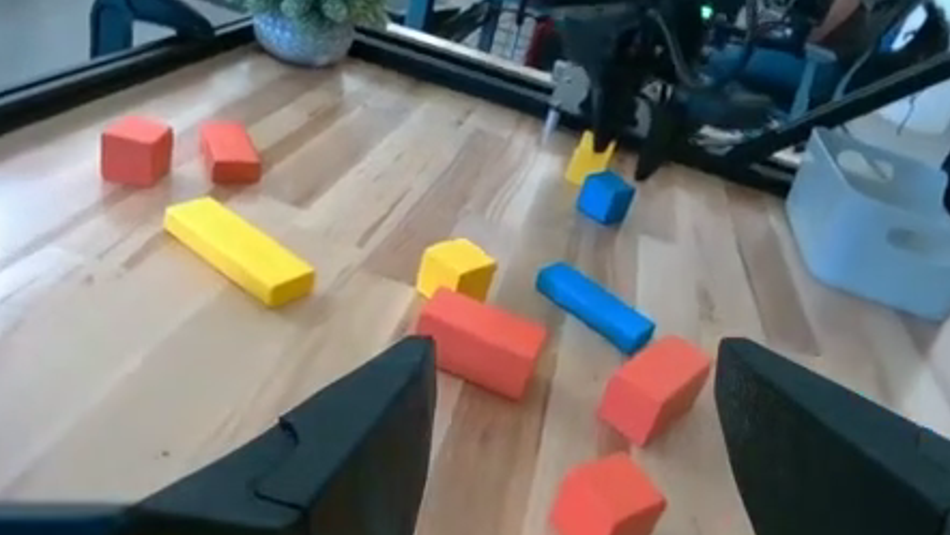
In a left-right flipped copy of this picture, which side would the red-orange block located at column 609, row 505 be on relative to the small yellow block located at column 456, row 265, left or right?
left
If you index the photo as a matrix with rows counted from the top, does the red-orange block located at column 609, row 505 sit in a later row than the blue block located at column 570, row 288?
yes
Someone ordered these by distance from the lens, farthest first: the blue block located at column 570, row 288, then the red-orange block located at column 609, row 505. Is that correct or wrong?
correct
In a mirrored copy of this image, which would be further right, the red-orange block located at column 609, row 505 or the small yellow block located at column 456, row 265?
the small yellow block
